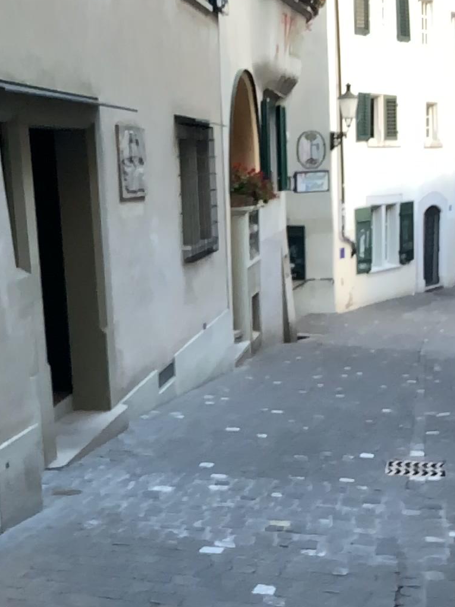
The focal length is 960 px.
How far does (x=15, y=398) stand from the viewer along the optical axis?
15.5ft

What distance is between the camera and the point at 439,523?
454 centimetres

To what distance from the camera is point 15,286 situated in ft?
16.1

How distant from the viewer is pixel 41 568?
3.75 m
